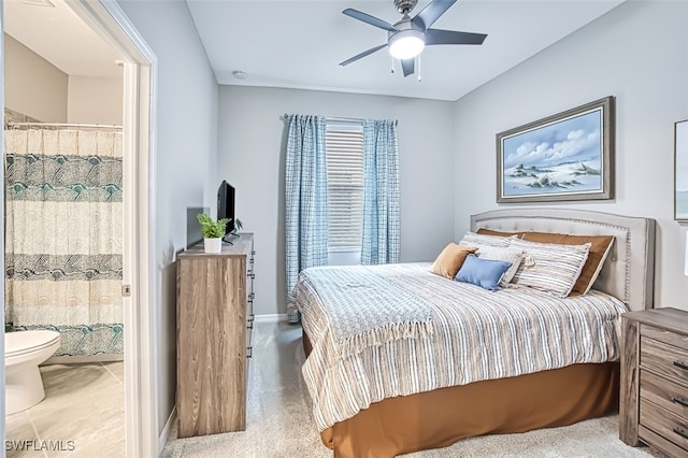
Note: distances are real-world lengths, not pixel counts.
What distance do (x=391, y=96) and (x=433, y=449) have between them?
152 inches

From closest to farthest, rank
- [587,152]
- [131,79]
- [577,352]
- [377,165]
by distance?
1. [131,79]
2. [577,352]
3. [587,152]
4. [377,165]

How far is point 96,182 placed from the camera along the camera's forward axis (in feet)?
9.91

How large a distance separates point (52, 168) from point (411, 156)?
12.1ft

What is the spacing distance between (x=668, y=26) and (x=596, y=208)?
1251 mm

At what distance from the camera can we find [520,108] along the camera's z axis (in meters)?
3.59

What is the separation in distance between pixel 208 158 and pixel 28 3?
159 cm

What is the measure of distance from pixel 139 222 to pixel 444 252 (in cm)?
249

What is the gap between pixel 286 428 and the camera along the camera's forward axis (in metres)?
2.21

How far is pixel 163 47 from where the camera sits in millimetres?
2082

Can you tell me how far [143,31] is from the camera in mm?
1770

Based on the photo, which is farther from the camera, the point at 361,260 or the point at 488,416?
the point at 361,260

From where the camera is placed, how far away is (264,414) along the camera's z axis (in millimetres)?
2361

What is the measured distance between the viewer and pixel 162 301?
6.76ft

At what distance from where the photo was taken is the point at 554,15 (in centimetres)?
275

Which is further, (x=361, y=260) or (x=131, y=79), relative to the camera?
(x=361, y=260)

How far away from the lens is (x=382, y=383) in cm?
188

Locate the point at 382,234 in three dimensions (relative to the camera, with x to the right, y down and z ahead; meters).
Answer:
(0.47, 0.07, 4.45)

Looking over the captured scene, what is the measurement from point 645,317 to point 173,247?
110 inches

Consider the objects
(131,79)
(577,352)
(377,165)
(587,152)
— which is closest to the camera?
(131,79)

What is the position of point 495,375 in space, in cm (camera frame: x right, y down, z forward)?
(86, 83, 206)

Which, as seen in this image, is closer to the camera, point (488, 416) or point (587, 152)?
point (488, 416)

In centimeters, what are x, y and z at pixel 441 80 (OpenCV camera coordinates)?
(108, -166, 404)
